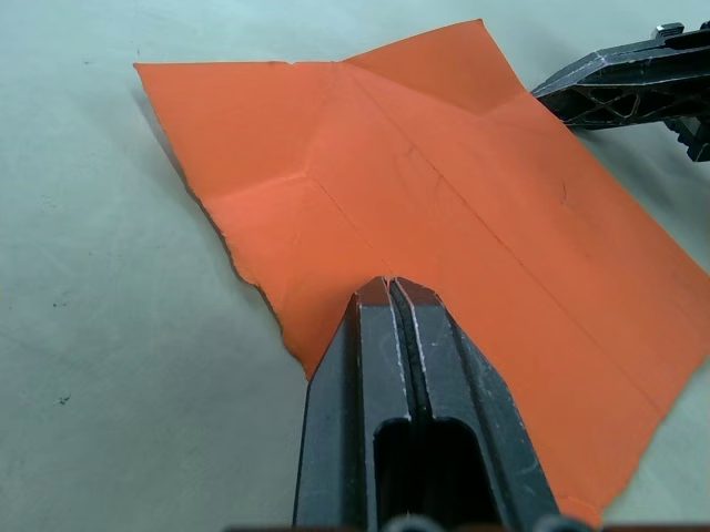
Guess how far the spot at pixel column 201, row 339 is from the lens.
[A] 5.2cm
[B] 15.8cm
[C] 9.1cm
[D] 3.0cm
C
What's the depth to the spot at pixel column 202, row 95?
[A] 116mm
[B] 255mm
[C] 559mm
A
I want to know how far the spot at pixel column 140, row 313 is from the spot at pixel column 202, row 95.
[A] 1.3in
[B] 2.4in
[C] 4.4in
B
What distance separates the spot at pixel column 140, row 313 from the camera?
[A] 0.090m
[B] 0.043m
A
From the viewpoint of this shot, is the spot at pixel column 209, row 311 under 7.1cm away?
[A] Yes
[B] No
B
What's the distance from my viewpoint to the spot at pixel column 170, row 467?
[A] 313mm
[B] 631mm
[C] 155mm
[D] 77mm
D
